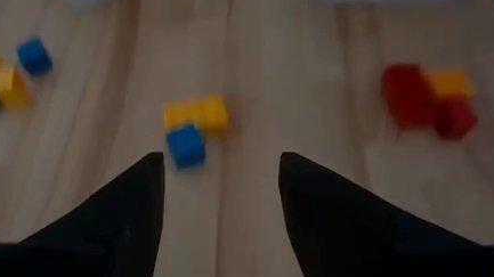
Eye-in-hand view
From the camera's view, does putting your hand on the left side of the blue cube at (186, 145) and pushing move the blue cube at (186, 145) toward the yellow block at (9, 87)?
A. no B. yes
A. no

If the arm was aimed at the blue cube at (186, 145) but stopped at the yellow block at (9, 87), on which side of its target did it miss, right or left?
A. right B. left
B. left

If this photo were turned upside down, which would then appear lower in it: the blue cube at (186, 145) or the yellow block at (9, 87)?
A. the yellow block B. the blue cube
A. the yellow block

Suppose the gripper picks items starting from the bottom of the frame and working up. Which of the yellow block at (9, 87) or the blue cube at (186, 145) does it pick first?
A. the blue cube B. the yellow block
A. the blue cube

